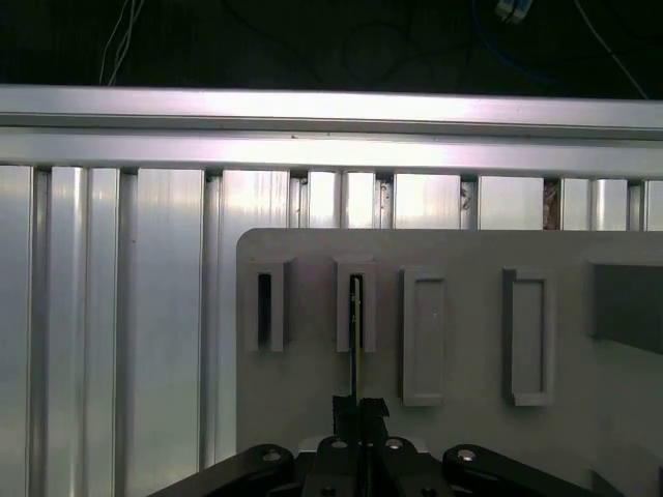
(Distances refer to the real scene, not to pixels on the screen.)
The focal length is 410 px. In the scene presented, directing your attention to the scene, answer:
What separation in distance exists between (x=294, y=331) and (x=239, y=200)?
0.215 ft

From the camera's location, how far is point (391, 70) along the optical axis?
1005mm

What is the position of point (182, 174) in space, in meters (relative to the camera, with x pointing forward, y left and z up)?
(0.191, 0.069, 0.037)

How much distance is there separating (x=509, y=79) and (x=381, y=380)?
1.052m

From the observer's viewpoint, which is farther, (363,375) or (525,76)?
(525,76)

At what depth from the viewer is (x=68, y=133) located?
0.625 feet

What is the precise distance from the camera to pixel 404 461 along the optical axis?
101 millimetres

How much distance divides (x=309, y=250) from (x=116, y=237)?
0.091m

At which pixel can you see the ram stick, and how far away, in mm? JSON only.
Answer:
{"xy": [356, 320], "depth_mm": 163}

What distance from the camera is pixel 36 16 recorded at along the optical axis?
1010 millimetres

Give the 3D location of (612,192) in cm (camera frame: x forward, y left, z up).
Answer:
(19.2, -13.4, 3.0)

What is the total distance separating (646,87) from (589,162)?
1135 millimetres

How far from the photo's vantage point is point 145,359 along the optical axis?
0.191 metres

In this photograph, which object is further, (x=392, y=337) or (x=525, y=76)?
(x=525, y=76)

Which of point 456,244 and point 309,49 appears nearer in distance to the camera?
point 456,244

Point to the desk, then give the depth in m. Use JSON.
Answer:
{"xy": [155, 310], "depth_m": 0.191}

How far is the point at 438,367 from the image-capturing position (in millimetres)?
174

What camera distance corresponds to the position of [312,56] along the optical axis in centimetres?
100.3

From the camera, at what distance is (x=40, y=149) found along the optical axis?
19.0cm
